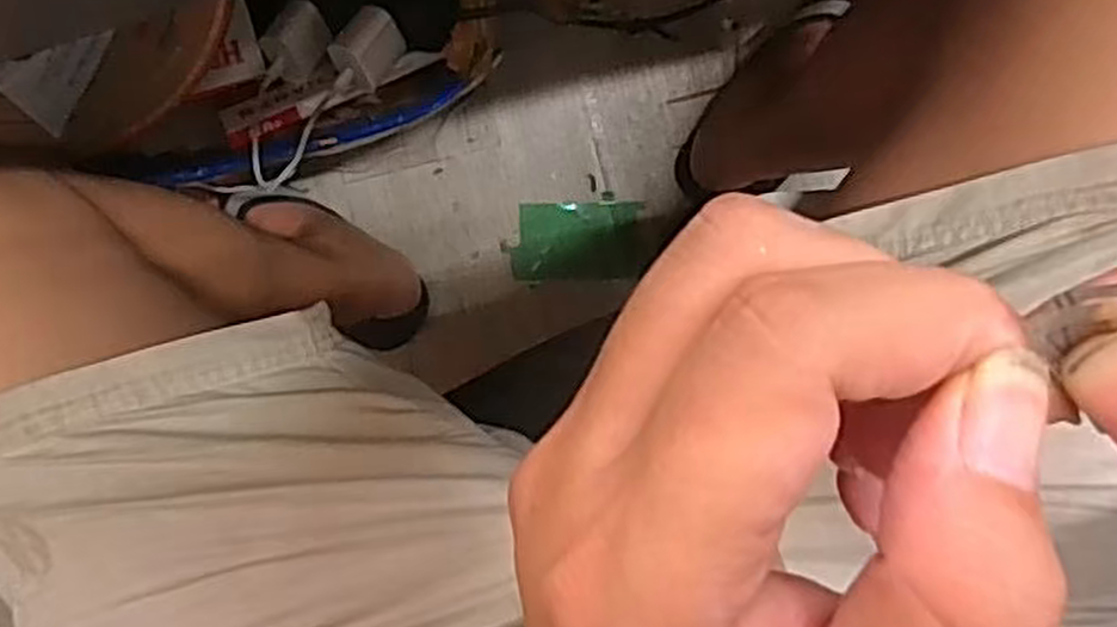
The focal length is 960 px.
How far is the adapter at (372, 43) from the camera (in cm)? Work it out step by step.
Edges: (393, 18), (340, 80)
Real size: about 5.6 cm
Size in pixels = sqrt((393 - 340)^2 + (80 - 18)^2) = 82 px
Distance = focal length * real size / size in pixels = 960 * 5.6 / 82 = 65.6 cm
